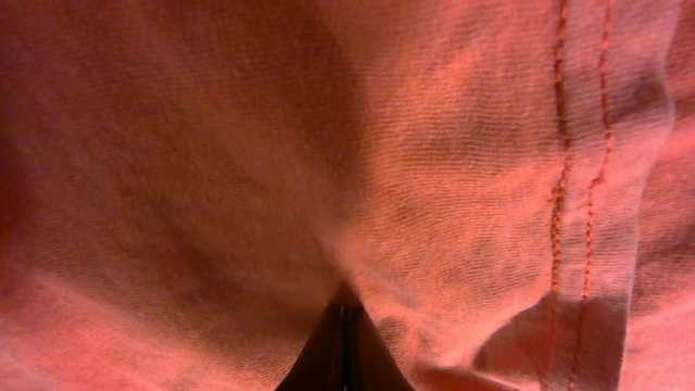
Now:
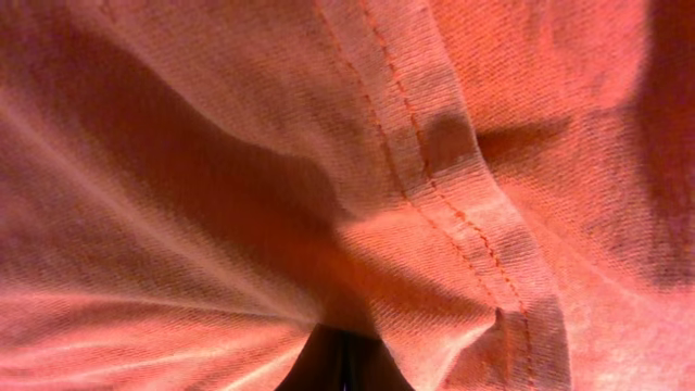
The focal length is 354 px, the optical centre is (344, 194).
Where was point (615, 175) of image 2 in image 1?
out of view
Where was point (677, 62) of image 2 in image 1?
out of view
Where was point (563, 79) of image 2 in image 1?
out of view
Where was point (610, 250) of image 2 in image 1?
out of view
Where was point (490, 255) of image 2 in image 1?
moved
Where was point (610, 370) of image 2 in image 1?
out of view
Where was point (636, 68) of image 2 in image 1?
out of view
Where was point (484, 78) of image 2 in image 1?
out of view
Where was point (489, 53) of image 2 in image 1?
out of view
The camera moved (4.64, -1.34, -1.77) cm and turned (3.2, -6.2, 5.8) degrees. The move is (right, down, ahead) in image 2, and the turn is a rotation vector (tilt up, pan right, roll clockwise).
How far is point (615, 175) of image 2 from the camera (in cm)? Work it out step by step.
Same point in image 1: out of view, so can't triangulate
Estimated depth ~ 6.4 cm
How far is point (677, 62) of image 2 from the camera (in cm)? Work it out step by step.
Same point in image 1: out of view, so can't triangulate
Estimated depth ~ 5.5 cm
